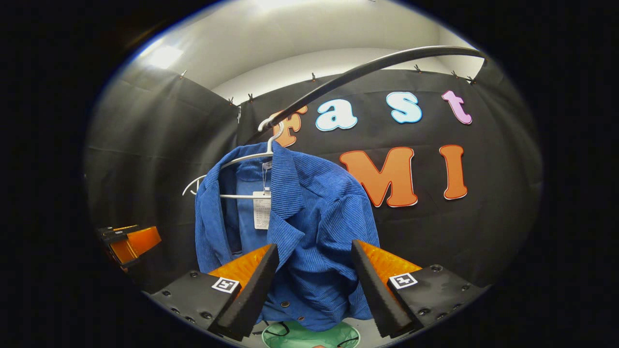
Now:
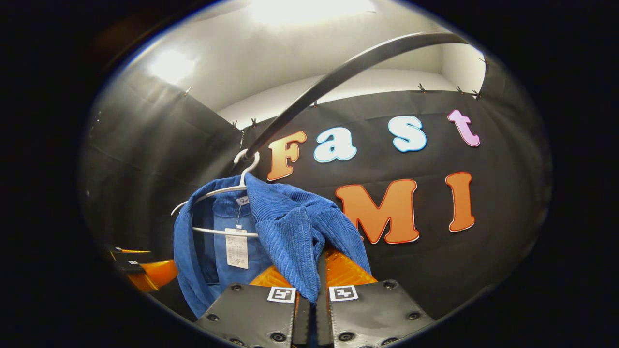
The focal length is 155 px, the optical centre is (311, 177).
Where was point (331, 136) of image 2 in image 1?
[332, 107]
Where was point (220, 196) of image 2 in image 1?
[245, 162]
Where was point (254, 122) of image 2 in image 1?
[251, 97]
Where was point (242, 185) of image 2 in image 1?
[268, 152]
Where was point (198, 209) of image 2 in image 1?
[221, 177]
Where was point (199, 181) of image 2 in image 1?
[201, 159]
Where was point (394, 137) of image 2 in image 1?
[392, 110]
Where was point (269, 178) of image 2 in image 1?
hidden
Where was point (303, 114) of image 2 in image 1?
[302, 87]
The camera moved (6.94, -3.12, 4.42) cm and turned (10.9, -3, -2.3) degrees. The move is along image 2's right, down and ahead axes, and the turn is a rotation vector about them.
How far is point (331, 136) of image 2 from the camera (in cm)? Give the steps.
Match in image 1: (332, 107)
Lens distortion: too large to triangulate
Depth by eye ≈ 86.5 cm
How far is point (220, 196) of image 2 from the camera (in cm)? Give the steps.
Match in image 1: (245, 162)
Lens distortion: too large to triangulate
Depth by eye ≈ 31.2 cm
